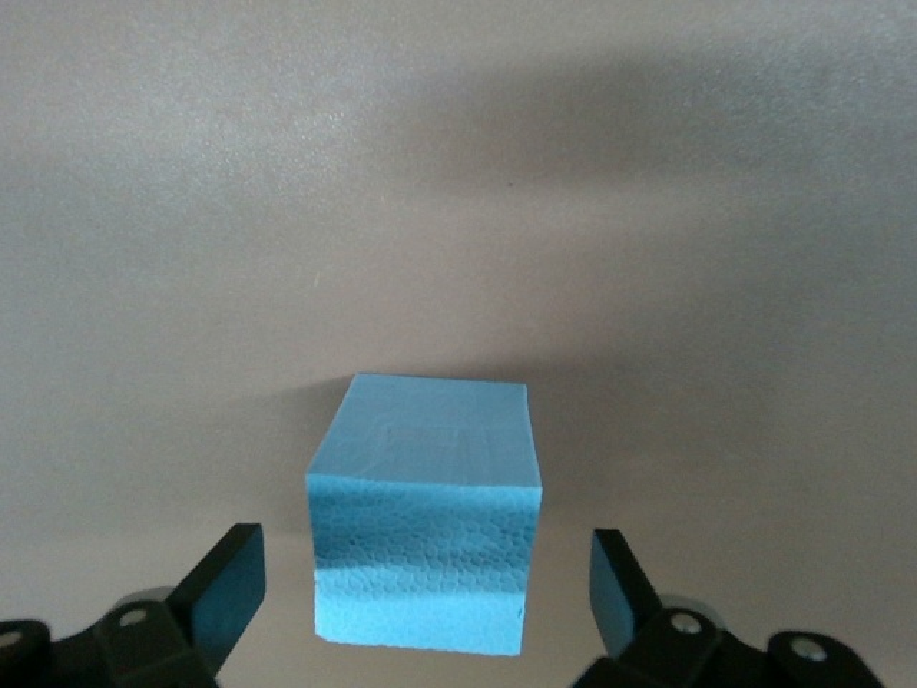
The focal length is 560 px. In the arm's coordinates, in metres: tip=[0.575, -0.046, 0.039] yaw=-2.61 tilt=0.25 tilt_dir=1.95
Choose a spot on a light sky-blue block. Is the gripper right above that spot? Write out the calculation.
Light sky-blue block: at (423, 529)
Where the gripper would land: (428, 560)
Error right in the image: about 0.001 m
Error up in the image: about 0.025 m
Image right, in the arm's axes = (cos(yaw), sin(yaw)) = (cos(-2.61), sin(-2.61)) = (-0.862, -0.507)
Image up, in the arm's axes = (-sin(yaw), cos(yaw)) = (0.507, -0.862)
Move = error right * image right + error up * image up = 0.001 * (-0.862, -0.507) + 0.025 * (0.507, -0.862) = (0.012, -0.022) m
New position = tip + move = (0.575, -0.046) + (0.012, -0.022) = (0.587, -0.068) m
Length of the move = sqrt(0.012^2 + (-0.022)^2) = 0.025 m
Lined up (within 0.02 m)? 0.025 >= 0.02, so no
